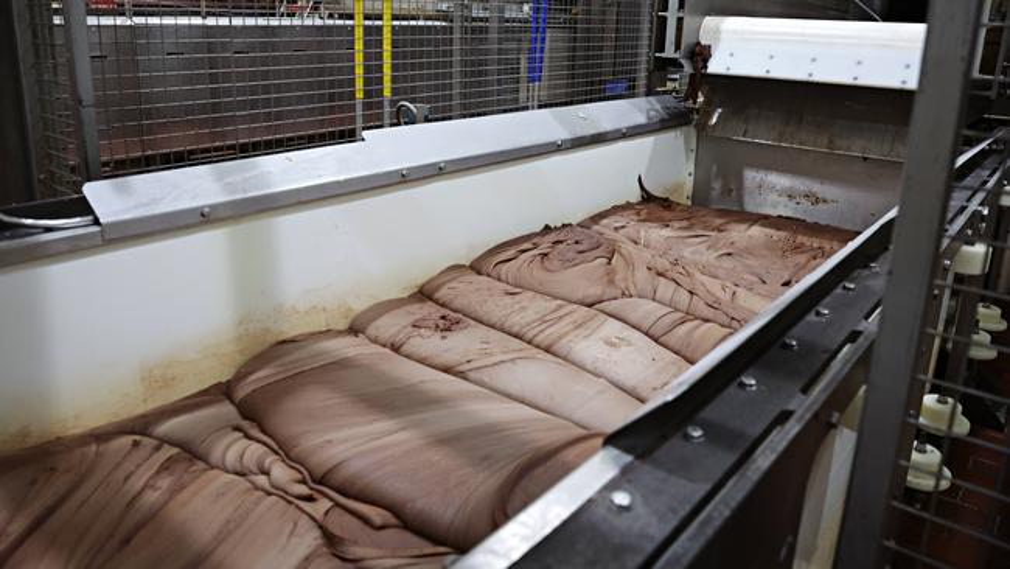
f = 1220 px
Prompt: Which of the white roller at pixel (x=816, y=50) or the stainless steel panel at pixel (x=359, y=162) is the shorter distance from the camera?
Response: the stainless steel panel

